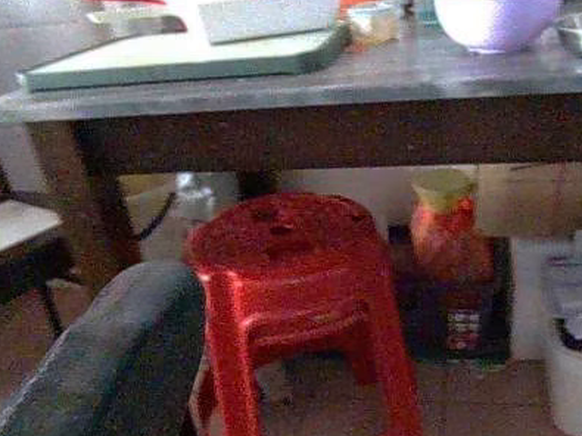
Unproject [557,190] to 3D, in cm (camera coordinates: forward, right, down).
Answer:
(103.8, 47.9, -5.0)

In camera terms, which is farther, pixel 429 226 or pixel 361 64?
pixel 429 226

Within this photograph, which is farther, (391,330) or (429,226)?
(429,226)

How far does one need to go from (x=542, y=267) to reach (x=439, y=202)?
9.09 inches

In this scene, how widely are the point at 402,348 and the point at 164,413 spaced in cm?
86.8

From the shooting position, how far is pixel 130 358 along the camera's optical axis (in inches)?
2.88

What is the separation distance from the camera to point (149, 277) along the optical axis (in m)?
0.093

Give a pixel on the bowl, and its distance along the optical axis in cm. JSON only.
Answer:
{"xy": [497, 16], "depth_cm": 61.0}

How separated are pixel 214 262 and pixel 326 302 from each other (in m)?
0.167

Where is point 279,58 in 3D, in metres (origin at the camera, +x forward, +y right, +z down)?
(0.668, -0.011, -0.171)

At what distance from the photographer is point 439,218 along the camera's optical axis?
1.178m

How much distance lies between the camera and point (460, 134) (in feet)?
1.986

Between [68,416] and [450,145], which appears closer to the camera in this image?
[68,416]

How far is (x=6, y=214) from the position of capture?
123.7cm

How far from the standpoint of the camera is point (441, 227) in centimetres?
117.5

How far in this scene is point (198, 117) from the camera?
0.688 m

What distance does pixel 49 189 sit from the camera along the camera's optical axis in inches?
30.88

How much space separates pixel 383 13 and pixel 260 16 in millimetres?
157
